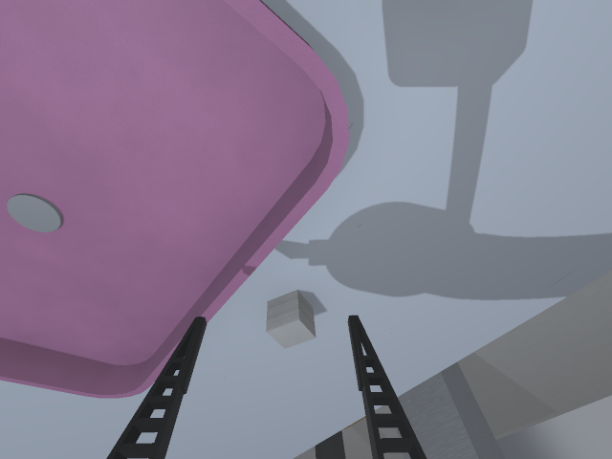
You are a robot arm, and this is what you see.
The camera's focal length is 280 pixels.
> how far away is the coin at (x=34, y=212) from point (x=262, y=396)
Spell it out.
two hundred eighty-four millimetres
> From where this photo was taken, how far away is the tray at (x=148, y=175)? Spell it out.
one hundred fifty-three millimetres
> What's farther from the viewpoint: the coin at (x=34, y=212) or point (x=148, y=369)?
point (x=148, y=369)
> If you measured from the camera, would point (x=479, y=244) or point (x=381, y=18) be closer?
point (x=381, y=18)
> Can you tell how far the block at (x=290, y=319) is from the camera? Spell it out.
two hundred four millimetres
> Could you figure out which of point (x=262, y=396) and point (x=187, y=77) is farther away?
point (x=262, y=396)
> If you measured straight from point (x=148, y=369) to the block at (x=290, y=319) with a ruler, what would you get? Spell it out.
one hundred forty-one millimetres
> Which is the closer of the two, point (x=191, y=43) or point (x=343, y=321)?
point (x=191, y=43)
